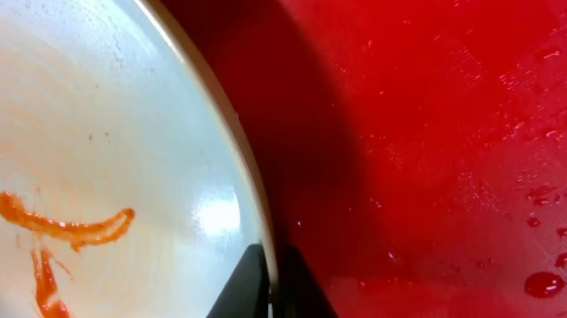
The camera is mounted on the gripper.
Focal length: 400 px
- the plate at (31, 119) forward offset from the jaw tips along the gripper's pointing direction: 2.2 centimeters
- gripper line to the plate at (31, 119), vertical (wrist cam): 2.7 centimeters up
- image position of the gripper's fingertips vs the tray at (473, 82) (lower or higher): lower
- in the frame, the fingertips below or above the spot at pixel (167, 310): above
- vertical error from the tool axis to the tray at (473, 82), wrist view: 4.7 centimeters up
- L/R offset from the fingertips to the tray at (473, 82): 3.6 centimeters right
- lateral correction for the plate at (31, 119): 6.4 centimeters left
